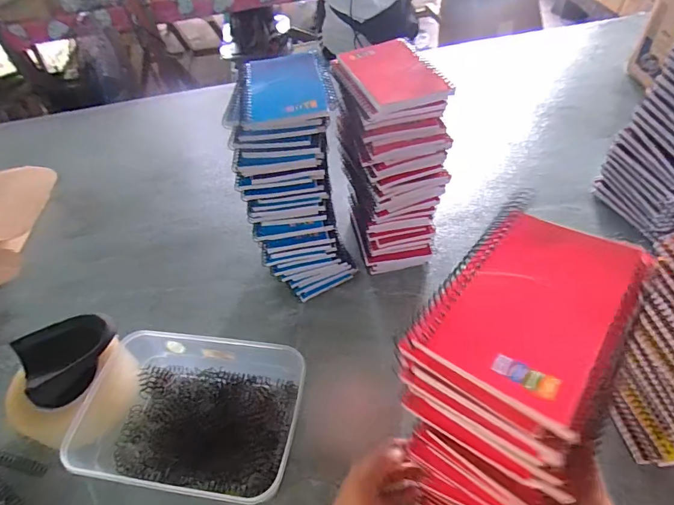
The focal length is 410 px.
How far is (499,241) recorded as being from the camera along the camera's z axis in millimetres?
272

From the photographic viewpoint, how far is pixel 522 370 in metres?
0.209

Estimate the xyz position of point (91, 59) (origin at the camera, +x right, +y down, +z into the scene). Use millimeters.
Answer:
(-963, -755, 1615)

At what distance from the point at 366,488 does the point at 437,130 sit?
1.155ft

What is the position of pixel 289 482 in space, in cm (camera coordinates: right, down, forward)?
(-5.1, 24.7, 44.3)

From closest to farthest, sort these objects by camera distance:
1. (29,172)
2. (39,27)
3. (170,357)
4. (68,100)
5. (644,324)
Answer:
(644,324) → (170,357) → (29,172) → (68,100) → (39,27)

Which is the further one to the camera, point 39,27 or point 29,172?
point 39,27

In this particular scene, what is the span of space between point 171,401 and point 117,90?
5.257ft

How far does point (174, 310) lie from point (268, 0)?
196.4cm

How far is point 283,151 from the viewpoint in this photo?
0.451 metres

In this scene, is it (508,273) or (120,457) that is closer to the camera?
(508,273)

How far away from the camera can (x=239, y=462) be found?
0.449 metres

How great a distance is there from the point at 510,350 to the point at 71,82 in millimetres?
1839

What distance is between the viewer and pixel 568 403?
0.632 feet

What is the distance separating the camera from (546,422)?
19.7 centimetres

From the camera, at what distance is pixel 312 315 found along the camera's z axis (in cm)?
59.3

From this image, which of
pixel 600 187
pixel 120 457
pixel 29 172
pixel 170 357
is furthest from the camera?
pixel 29 172

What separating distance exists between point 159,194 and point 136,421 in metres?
0.495

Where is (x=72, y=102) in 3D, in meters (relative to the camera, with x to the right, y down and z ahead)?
(-0.991, -0.563, 1.545)

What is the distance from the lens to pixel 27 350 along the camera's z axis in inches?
19.59

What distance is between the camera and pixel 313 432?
0.473m

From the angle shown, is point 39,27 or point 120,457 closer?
point 120,457

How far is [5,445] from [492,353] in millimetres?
599
